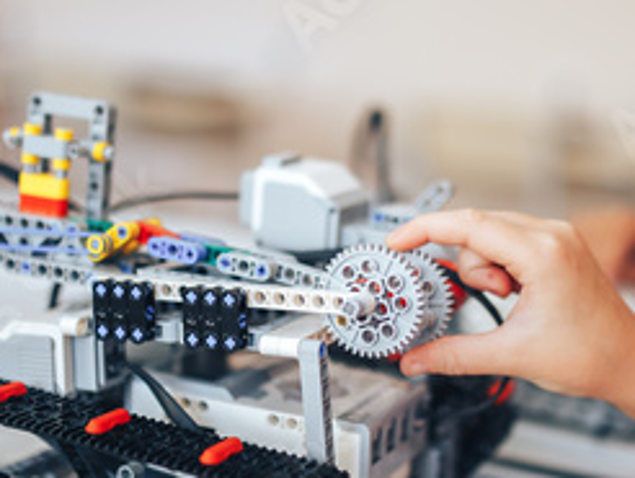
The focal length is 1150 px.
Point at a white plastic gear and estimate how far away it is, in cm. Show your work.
Location: (388, 301)
Edge pixels: (367, 244), (388, 355)
Apparent size = sqrt((388 - 367)**2 + (355 - 244)**2) = 113 px
Actual size ~ 4.0 cm
Depth = focal length * actual size / apparent size = 1150 * 4.0 / 113 = 40.7 cm
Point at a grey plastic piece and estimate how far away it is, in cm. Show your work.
Location: (300, 202)
Edge pixels: (241, 202), (367, 205)
Apparent size = sqrt((367 - 241)**2 + (205 - 202)**2) = 126 px
Actual size ~ 5.1 cm
Depth = focal length * actual size / apparent size = 1150 * 5.1 / 126 = 46.5 cm
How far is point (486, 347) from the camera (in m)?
0.410
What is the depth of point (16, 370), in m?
0.452
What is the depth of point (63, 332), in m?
0.440
